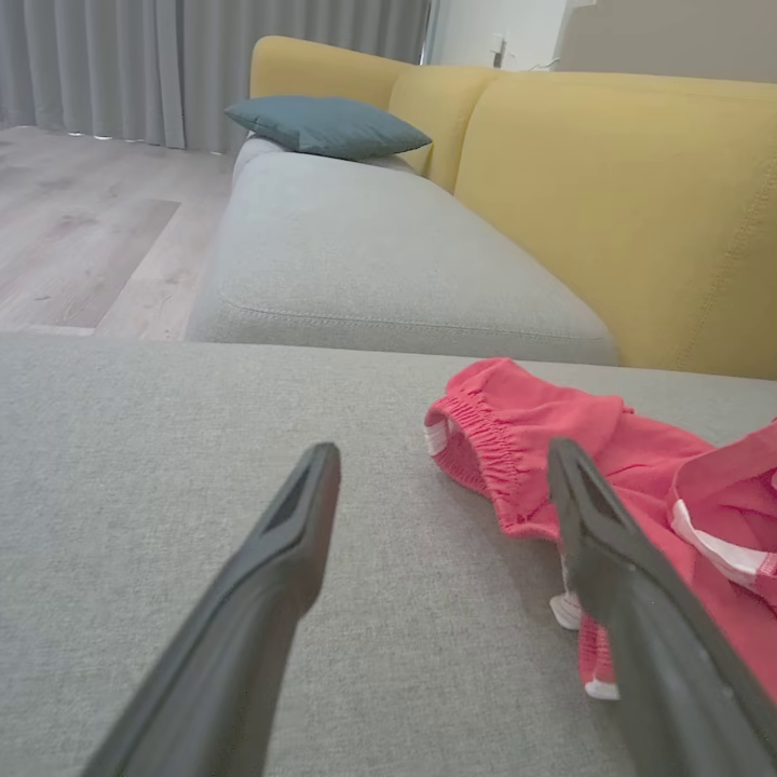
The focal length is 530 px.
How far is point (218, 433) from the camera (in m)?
0.304
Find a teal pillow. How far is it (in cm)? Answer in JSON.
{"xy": [327, 125], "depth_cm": 151.8}
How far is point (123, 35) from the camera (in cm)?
282.0
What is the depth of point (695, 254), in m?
0.669
